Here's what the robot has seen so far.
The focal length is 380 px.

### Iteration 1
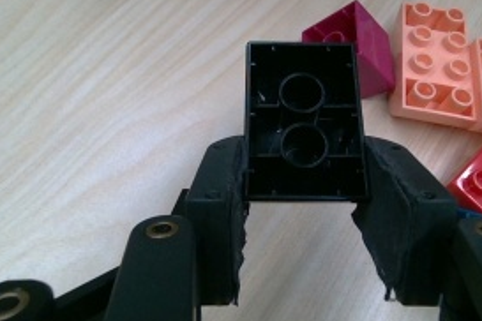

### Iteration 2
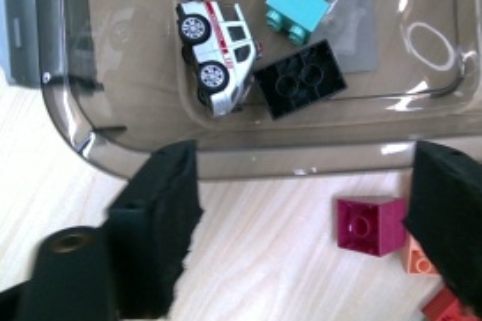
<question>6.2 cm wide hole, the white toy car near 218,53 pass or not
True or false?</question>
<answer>True.</answer>
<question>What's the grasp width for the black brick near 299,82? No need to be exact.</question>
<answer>That'd be about 3 cm.</answer>
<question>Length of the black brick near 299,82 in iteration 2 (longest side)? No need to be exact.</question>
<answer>It's 5 cm long.</answer>
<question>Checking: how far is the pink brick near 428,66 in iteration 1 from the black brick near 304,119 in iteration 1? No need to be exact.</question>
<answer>I get 9 cm.</answer>
